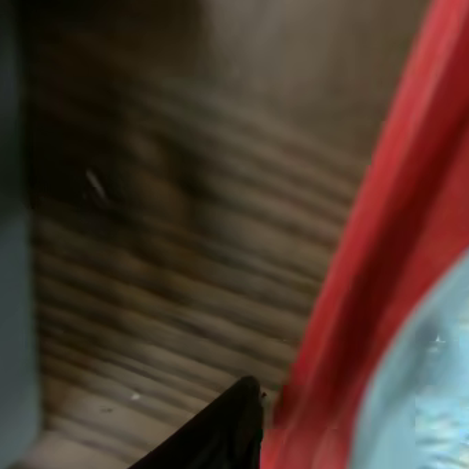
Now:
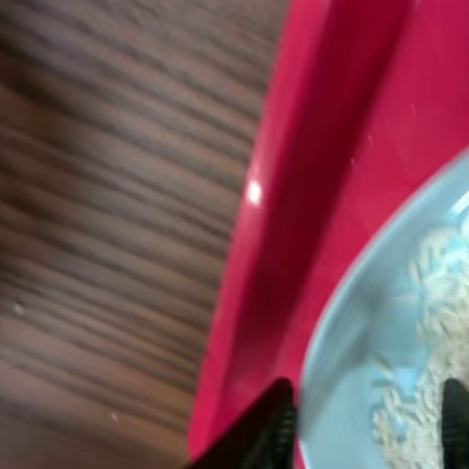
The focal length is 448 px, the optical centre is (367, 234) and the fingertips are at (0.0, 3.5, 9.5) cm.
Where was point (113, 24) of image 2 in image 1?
[276, 127]
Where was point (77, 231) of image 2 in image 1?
[206, 312]
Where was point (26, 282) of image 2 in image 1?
[149, 368]
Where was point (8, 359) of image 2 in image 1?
[109, 449]
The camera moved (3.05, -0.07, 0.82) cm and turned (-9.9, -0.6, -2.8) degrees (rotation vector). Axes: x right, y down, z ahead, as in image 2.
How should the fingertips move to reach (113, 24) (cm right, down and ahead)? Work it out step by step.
In image 1: (276, 127)
Lens distortion: small
Corrected for the turn = (276, 127) rotated by (9.9, 0.6, 2.8) degrees = (283, 37)
Shift in x = 283 - 113 = 170 px
Pixels from centre = 283 - 367 = -84 px
Depth = (focal length × move right - pixels from centre × move ahead) / shift = (448 × 3.05 - (-84) × 0.82) / 170 = (1366.4 - (-68.88)) / 170 = 1435.28 / 170 = 8.4 cm
Right of the camera = (x - centre x) × depth / focal length = (113 - 367) × 8.4 / 448 = -4.8 cm
Down from the camera = (y - centre y) × depth / focal length = (24 - 234) × 8.4 / 448 = -3.9 cm
Offset = (right, down, depth) - fingertips = (-4.8, -3.9, 8.4) - (0.0, 3.5, 9.5) = (-4.8, -7.4, -1.1) cm
Between the fingers? no
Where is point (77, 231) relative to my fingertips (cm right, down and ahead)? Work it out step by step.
In image 1: (206, 312)
Lens distortion: small
Corrected for the turn = (206, 312) rotated by (9.9, 0.6, 2.8) degrees = (212, 226)
Shift in x = 212 - 77 = 135 px
Pixels from centre = 212 - 367 = -155 px
Depth = (focal length × move right - pixels from centre × move ahead) / shift = (448 × 3.05 - (-155) × 0.82) / 135 = (1366.4 - (-127.1)) / 135 = 1493.5 / 135 = 11.1 cm
Right of the camera = (x - centre x) × depth / focal length = (77 - 367) × 11.1 / 448 = -7.2 cm
Down from the camera = (y - centre y) × depth / focal length = (231 - 234) × 11.1 / 448 = -0.1 cm
Offset = (right, down, depth) - fingertips = (-7.2, -0.1, 11.1) - (0.0, 3.5, 9.5) = (-7.2, -3.6, 1.6) cm
Between the fingers? no
